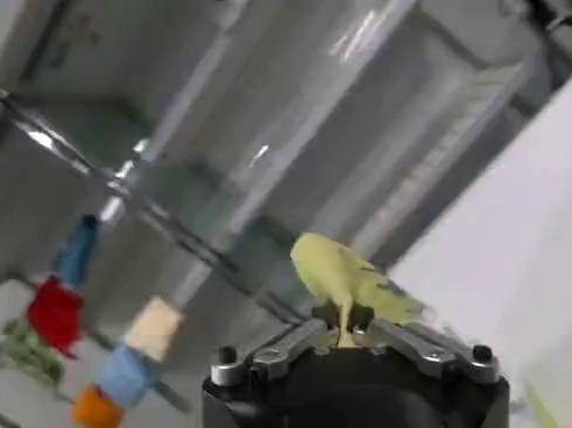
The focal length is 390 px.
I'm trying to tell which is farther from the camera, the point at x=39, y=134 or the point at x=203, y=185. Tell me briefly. That's the point at x=203, y=185.
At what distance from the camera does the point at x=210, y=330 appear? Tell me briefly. 164 cm.
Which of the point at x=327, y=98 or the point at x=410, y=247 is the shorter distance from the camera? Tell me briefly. The point at x=327, y=98, by the look of it.
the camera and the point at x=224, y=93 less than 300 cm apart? Yes.
